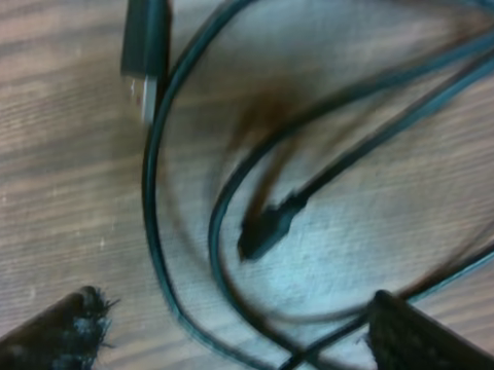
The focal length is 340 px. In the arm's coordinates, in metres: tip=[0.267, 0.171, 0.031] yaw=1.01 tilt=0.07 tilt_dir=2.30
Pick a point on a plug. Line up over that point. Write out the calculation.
Plug: at (146, 40)
Going straight down, the gripper lands at: (239, 237)
Gap right in the image ≈ -0.029 m
Gap up in the image ≈ 0.070 m
Image right, in the arm's axes = (cos(yaw), sin(yaw)) = (cos(1.01), sin(1.01)) = (0.532, 0.847)
Image up, in the arm's axes = (-sin(yaw), cos(yaw)) = (-0.847, 0.532)
Move = gap right × image right + gap up × image up = -0.029 × (0.532, 0.847) + 0.070 × (-0.847, 0.532) = (-0.075, 0.013) m
Goal = tip + move = (0.267, 0.171) + (-0.075, 0.013) = (0.192, 0.184) m
Distance to move = √((-0.075)² + 0.013²) = 0.076 m
Lined up already (within 0.02 m)? 0.076 ≥ 0.02, so no
